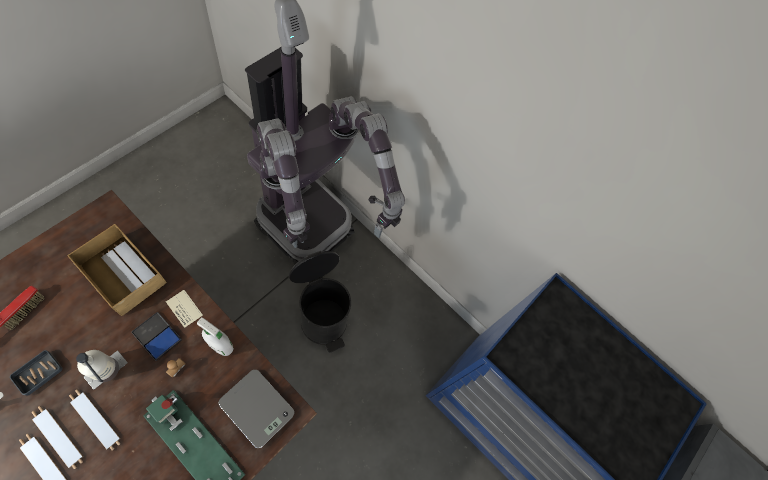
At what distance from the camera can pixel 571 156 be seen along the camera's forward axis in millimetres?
1503

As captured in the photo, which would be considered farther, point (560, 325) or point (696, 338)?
point (560, 325)

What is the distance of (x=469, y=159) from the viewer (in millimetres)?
1865

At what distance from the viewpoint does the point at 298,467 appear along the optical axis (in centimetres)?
235.8

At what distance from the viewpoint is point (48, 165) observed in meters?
2.603

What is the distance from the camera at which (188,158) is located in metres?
2.990

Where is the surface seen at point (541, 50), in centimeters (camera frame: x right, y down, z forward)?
(43.0, -51.7, 134.4)

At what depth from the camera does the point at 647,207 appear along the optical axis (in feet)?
4.664

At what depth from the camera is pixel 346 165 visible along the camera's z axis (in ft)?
8.683

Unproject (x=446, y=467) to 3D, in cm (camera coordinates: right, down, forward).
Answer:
(31.0, 112.9, 244.5)

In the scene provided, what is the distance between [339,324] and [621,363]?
3.994 ft

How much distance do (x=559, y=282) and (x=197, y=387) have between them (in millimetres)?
1379

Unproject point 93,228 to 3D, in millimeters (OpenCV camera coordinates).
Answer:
(-1130, -45, 1917)

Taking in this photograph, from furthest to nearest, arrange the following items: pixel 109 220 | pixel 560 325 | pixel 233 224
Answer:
pixel 233 224, pixel 109 220, pixel 560 325

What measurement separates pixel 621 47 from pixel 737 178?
16.52 inches

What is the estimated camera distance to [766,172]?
1.125 m

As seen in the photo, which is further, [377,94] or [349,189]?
[349,189]

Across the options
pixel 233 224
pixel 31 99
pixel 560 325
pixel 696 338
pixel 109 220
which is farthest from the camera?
pixel 233 224

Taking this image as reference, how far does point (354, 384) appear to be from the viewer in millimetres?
2556

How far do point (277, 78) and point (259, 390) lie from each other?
3.730 ft

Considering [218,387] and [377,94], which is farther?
[377,94]

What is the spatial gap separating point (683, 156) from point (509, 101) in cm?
51.9

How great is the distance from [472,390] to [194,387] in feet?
3.367
